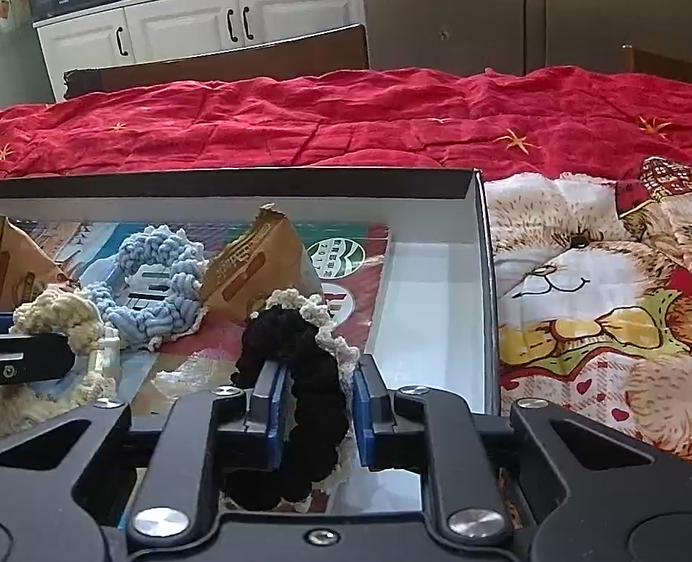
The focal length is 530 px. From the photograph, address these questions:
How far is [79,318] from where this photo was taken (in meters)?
0.194

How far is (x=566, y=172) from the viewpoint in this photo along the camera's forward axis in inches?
12.16

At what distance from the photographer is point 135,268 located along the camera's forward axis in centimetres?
23.5

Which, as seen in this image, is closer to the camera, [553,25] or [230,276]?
[230,276]

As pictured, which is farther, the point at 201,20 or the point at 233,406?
the point at 201,20

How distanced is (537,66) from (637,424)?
1242mm

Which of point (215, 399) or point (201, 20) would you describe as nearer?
point (215, 399)

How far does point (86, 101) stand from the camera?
52.8 cm

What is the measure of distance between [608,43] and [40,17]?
203.9cm

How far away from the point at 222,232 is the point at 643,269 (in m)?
0.214

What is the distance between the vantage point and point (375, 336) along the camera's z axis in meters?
0.212

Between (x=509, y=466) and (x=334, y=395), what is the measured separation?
58mm

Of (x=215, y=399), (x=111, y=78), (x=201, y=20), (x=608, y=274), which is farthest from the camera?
(x=201, y=20)

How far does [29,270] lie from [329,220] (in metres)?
0.151

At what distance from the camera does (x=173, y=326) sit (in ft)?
0.701

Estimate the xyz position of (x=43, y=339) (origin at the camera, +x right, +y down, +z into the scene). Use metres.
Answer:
(-0.117, 0.025, 0.186)

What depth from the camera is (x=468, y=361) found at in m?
0.198

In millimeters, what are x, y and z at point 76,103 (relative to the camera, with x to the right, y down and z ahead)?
(-302, -195, 524)

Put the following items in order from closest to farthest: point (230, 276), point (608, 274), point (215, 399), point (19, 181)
point (215, 399) → point (230, 276) → point (608, 274) → point (19, 181)

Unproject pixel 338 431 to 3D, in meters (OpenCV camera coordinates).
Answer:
(-0.002, 0.038, 0.132)

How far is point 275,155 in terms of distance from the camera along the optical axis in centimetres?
37.0

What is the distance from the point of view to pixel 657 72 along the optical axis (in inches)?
19.71

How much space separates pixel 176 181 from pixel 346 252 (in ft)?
0.340
